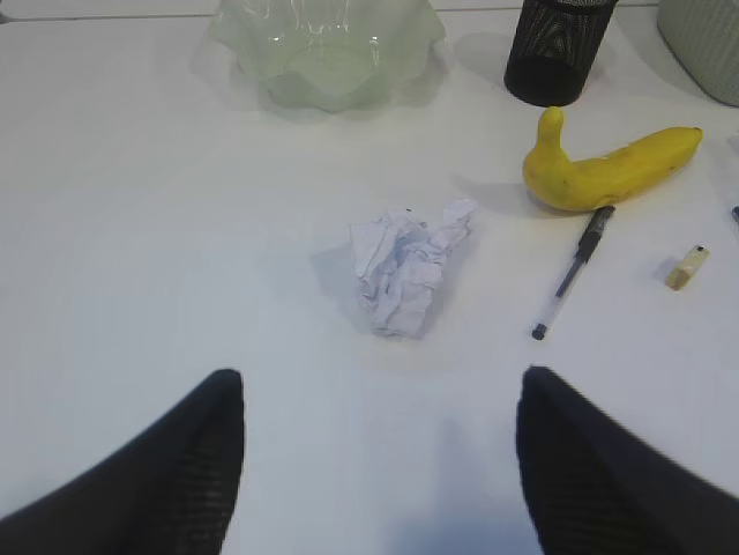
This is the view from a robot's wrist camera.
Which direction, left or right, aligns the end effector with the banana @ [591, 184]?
right
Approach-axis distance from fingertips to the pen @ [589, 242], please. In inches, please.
about 12.7 inches
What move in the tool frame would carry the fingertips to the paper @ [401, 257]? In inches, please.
right: 0.7 inches, down: 2.6 inches, forward: 10.3 inches
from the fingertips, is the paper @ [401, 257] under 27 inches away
yep
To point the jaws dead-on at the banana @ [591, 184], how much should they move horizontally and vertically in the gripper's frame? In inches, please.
right: 6.7 inches, down: 1.3 inches
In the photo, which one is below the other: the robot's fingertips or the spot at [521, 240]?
the robot's fingertips
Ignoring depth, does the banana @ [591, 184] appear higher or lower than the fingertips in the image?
higher
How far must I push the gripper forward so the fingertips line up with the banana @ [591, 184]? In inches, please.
about 13.4 inches
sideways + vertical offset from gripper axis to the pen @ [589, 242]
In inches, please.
right: 6.6 inches, down: 3.0 inches
